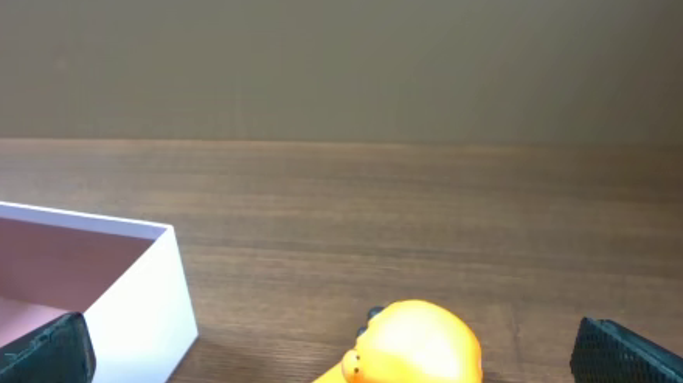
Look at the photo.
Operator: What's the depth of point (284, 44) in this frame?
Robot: 23.2 in.
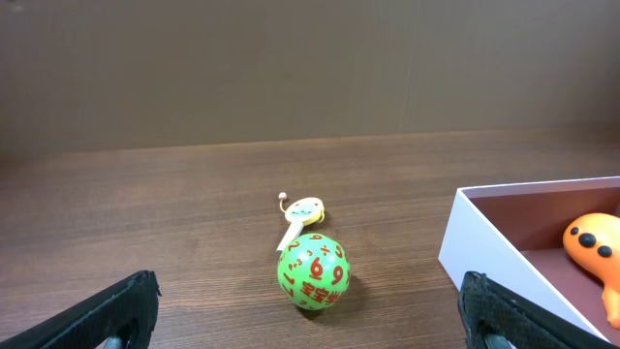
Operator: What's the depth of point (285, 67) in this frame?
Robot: 22.1 in.
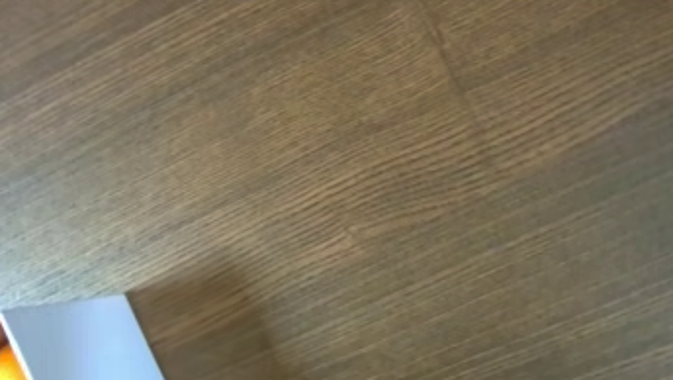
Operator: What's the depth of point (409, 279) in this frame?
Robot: 11.8 in.
